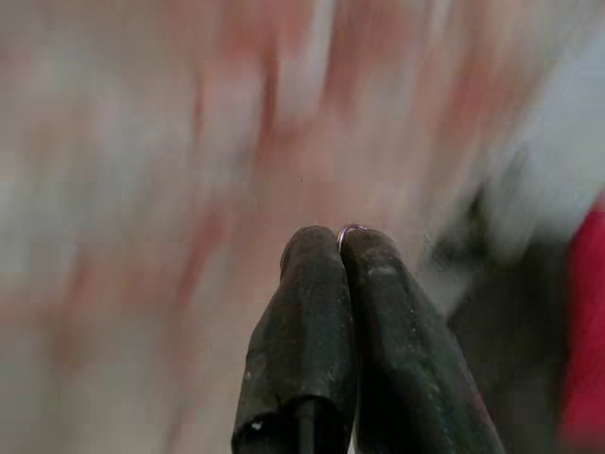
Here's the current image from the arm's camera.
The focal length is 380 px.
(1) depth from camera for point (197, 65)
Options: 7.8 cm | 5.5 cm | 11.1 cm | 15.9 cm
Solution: 15.9 cm
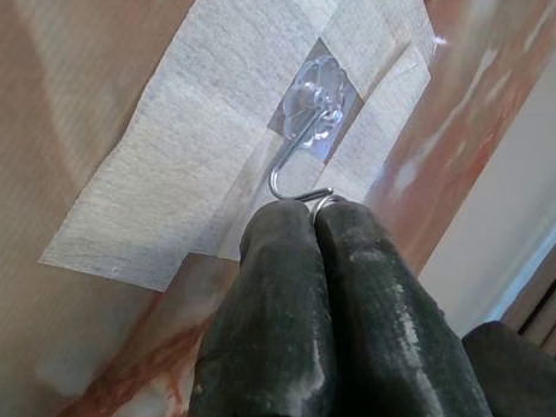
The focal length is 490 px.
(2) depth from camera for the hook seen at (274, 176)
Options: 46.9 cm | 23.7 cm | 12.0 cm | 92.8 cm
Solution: 12.0 cm
